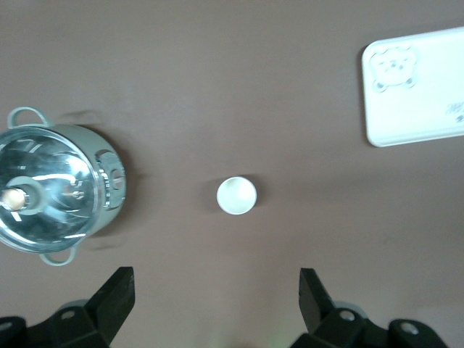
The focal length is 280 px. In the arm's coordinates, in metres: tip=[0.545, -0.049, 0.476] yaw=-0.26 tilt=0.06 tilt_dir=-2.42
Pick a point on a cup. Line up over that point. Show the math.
Cup: pixel (237, 195)
Going straight down, the gripper lands at: (235, 182)
Gap right in the picture ≈ 0.004 m
Gap up in the picture ≈ -0.026 m
Picture right, in the arm's axes = (cos(yaw), sin(yaw)) = (cos(-0.26), sin(-0.26)) = (0.966, -0.257)
Picture up, in the arm's axes = (-sin(yaw), cos(yaw)) = (0.257, 0.966)
Move = gap right × picture right + gap up × picture up = 0.004 × (0.966, -0.257) + (-0.026) × (0.257, 0.966) = (-0.003, -0.026) m
Target = tip + move = (0.545, -0.049) + (-0.003, -0.026) = (0.542, -0.075) m
Length of the move = √((-0.003)² + (-0.026)²) = 0.026 m
Lined up before the move (within 0.02 m)? 0.026 ≥ 0.02, so no
